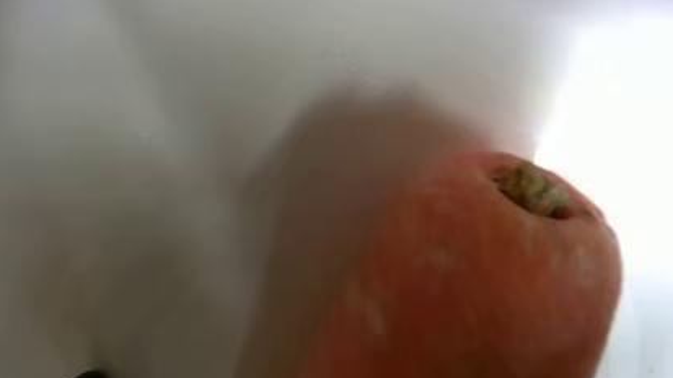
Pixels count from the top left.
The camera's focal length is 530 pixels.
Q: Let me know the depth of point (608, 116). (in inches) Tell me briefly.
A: The range from the camera to point (608, 116) is 2.9 in.
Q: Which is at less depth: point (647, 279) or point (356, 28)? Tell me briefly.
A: Between point (647, 279) and point (356, 28), the one that comes first in depth is point (356, 28).
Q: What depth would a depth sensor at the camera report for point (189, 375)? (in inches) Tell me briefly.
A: Seen from the camera, point (189, 375) lies at a depth of 3.5 in.
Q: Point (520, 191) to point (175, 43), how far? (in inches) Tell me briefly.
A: A string stretched from point (520, 191) to point (175, 43) would measure 1.8 in.
